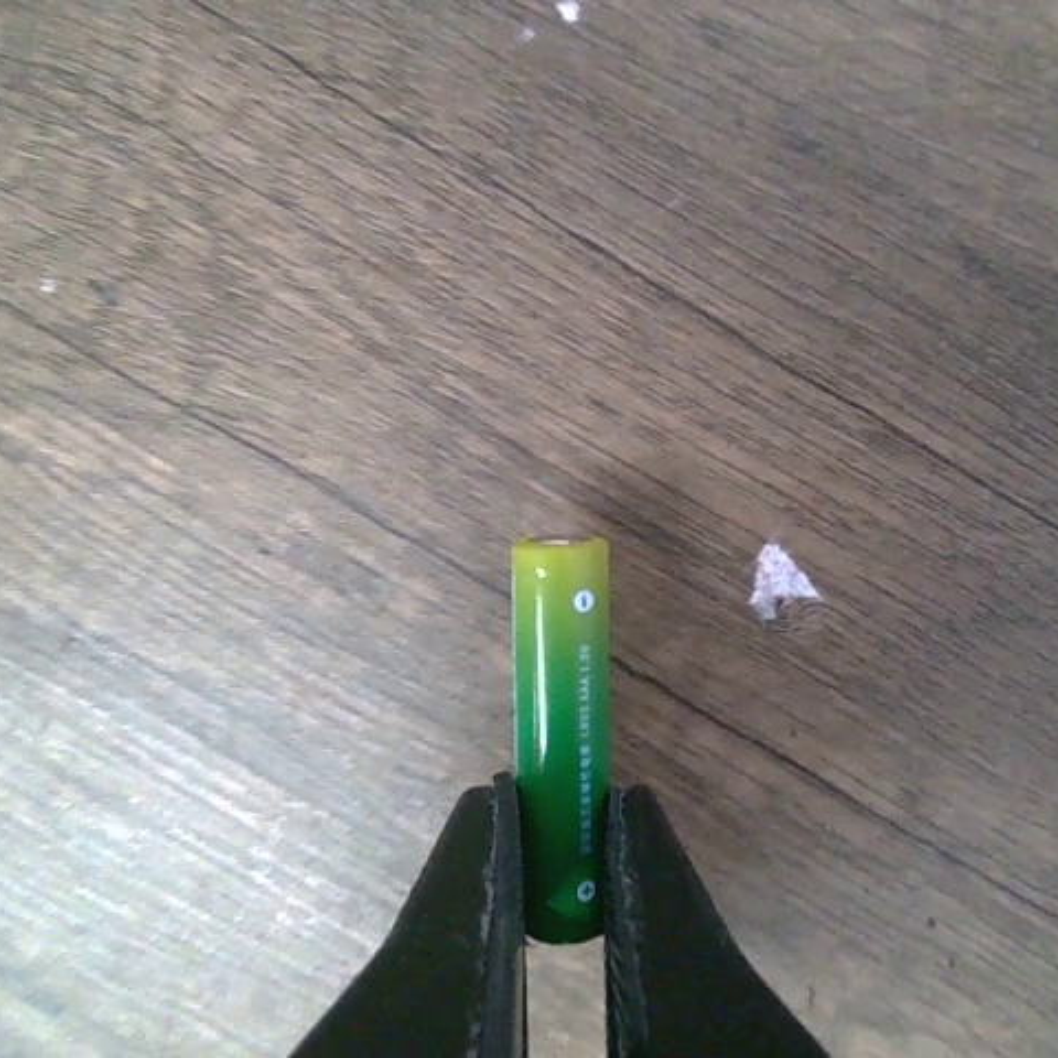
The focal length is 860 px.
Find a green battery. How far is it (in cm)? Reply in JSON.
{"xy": [558, 574], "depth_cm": 8.6}
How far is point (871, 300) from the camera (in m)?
0.095
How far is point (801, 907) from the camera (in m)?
0.103
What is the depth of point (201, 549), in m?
0.105
